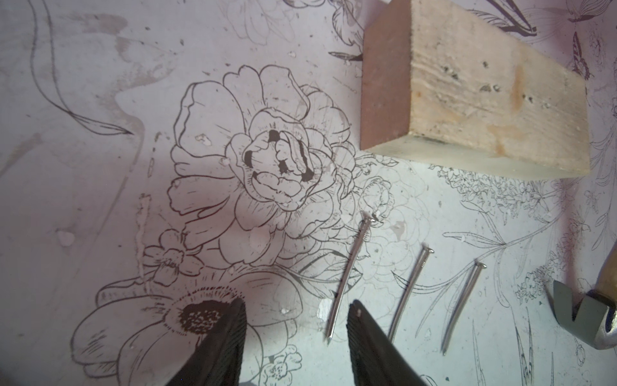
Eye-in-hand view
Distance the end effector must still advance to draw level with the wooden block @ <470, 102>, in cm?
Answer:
Roughly 7.1 centimetres.
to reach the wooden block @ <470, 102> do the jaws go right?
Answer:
Yes
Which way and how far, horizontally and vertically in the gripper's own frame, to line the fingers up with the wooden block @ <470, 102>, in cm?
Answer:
Right: 10.0 centimetres, up: 7.3 centimetres.
